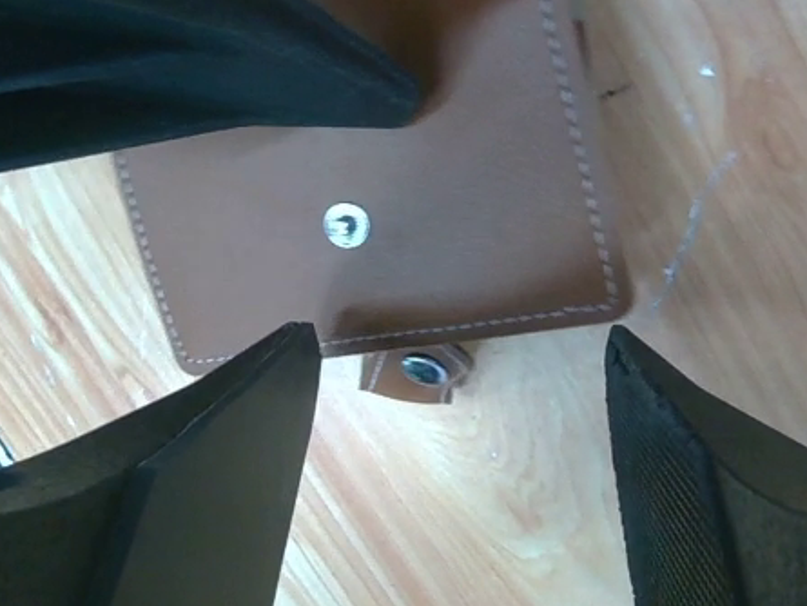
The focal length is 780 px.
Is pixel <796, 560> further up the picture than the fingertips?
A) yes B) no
B
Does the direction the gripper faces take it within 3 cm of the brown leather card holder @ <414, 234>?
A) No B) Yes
B
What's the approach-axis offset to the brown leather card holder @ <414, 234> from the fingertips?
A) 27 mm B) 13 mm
B
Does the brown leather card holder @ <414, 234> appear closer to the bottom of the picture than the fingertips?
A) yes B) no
B
